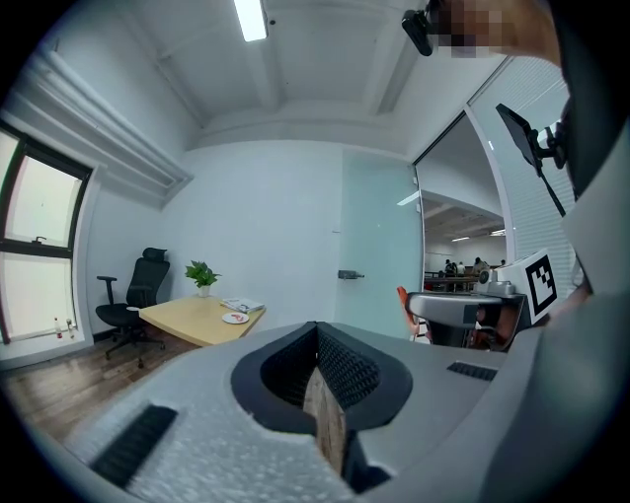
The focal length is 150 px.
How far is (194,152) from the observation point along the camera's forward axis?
5.077 feet

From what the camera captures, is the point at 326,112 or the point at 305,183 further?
the point at 326,112

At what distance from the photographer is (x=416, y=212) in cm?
143.0

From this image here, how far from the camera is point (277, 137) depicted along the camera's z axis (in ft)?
5.620

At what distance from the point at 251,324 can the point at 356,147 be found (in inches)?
79.17

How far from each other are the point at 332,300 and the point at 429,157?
1.991m

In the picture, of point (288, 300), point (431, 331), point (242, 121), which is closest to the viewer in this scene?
point (431, 331)

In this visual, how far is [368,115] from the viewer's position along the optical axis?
68.48 inches

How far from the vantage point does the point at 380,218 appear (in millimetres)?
1420

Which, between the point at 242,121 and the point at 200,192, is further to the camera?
the point at 242,121

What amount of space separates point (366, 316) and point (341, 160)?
1689 mm

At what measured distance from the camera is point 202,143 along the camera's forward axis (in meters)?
1.685

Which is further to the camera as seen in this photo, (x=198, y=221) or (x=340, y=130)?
(x=340, y=130)

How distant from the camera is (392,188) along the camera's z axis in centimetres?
144.3

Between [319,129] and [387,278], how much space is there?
211.2 centimetres

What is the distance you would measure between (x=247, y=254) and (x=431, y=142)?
220.8 cm

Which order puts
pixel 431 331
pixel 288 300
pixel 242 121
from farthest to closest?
pixel 242 121, pixel 288 300, pixel 431 331

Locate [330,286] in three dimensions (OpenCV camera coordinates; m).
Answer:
(0.148, 0.341, 1.419)

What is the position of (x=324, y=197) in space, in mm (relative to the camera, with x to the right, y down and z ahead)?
(97, -558, 1488)

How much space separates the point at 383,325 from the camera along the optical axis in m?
1.342

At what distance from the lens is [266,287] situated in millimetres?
1421

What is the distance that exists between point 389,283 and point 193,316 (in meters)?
1.595

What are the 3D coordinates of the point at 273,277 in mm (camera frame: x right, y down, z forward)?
(-414, 259, 1430)
